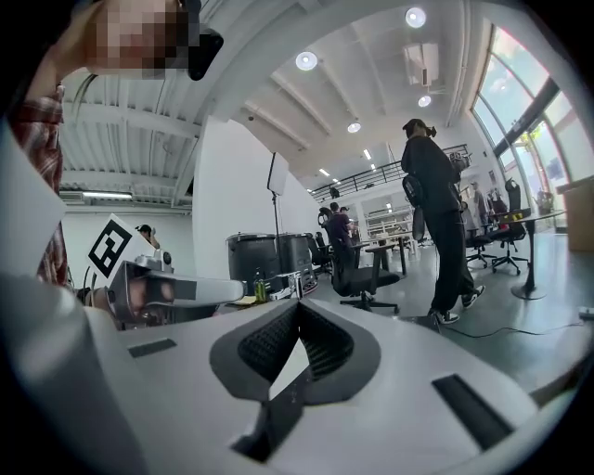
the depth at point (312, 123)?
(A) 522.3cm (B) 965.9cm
A

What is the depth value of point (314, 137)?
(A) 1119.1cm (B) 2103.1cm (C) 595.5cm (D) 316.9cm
C

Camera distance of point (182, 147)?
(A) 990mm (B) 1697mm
B

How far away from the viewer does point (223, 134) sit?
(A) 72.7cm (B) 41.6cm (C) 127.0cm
C

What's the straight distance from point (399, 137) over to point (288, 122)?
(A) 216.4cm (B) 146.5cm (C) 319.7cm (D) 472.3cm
D

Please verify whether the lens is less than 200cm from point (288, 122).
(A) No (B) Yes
A

